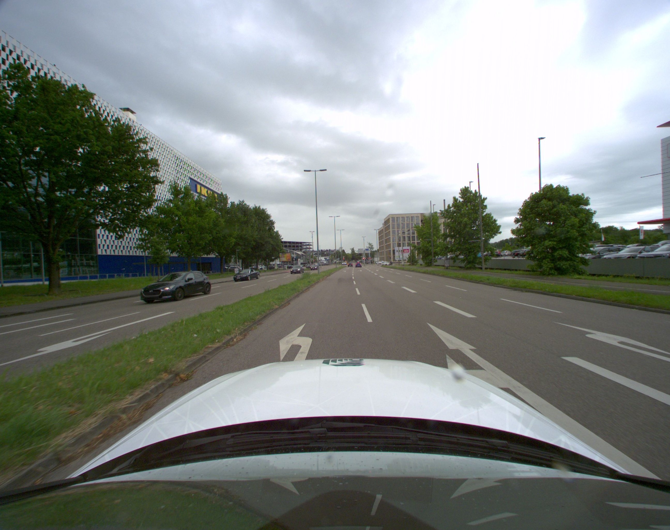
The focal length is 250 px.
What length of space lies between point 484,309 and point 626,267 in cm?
2022

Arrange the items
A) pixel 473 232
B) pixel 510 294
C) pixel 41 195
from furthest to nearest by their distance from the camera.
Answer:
pixel 473 232 > pixel 41 195 > pixel 510 294

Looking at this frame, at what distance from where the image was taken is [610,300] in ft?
28.7

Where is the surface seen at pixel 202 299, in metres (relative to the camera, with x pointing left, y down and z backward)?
(6.59, 1.68, -12.01)

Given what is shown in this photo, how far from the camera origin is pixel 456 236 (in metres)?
32.0

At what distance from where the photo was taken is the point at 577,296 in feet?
32.8

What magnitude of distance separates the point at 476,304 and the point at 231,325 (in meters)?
7.87

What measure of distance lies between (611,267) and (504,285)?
1290cm

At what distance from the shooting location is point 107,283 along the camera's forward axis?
2352 centimetres

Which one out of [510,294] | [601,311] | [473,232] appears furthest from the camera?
[473,232]

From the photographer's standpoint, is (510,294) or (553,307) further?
(510,294)

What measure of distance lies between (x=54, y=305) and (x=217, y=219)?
3222 cm

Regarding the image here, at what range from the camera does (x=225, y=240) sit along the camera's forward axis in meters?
41.7

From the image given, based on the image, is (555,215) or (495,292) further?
(555,215)

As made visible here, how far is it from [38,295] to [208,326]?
21478 millimetres

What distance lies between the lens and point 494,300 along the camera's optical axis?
9640 mm

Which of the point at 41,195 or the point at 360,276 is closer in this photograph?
the point at 41,195

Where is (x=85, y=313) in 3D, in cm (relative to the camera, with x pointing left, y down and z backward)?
(992, 193, -977)

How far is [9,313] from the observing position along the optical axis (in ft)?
36.0

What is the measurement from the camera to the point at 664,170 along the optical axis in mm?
10855

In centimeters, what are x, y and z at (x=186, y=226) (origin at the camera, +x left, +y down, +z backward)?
(2201, -522, -3610)

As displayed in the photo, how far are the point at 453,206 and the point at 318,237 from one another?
18470 millimetres

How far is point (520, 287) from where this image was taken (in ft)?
43.8
